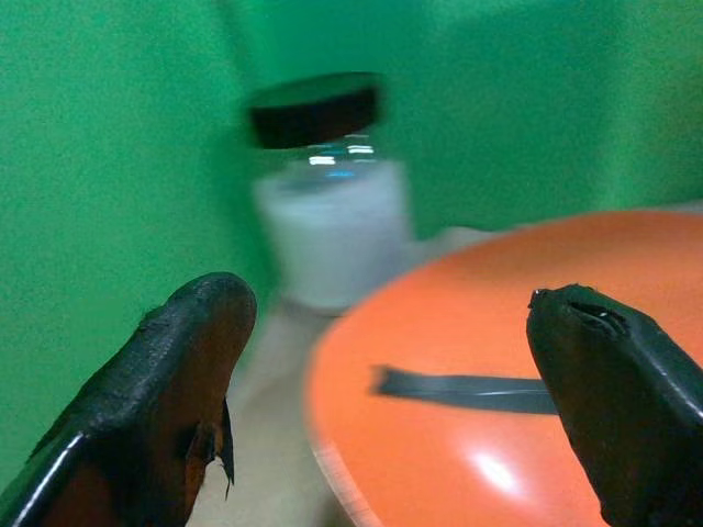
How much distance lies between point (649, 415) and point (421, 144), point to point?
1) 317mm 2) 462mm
1
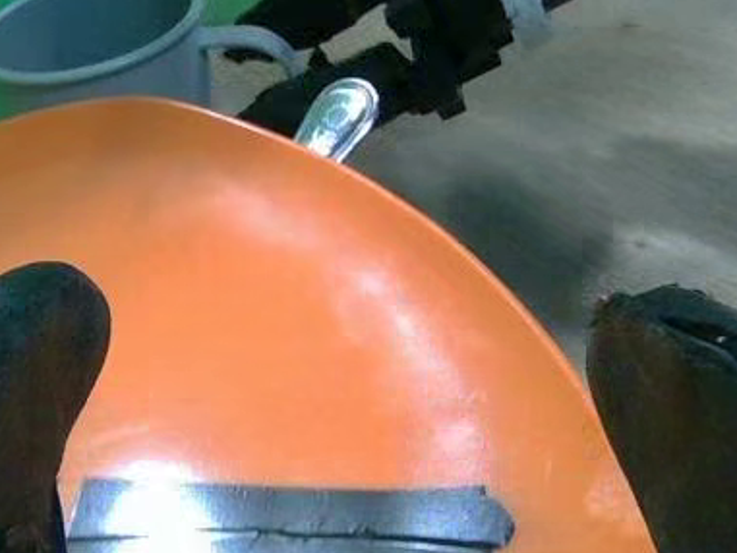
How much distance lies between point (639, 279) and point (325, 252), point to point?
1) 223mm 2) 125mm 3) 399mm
2
